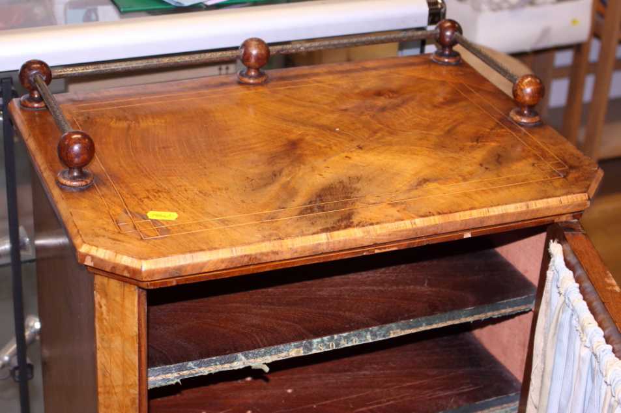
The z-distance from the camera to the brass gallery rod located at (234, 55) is fifty inches.
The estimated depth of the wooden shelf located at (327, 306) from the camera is forty-eight inches.
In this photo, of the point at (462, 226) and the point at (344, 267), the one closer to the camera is the point at (462, 226).
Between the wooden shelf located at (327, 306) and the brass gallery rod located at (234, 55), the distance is twelve inches.
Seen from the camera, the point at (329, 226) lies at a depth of forty-two inches.
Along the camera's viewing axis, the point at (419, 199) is forty-three inches out.
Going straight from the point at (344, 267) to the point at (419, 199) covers nine inches.
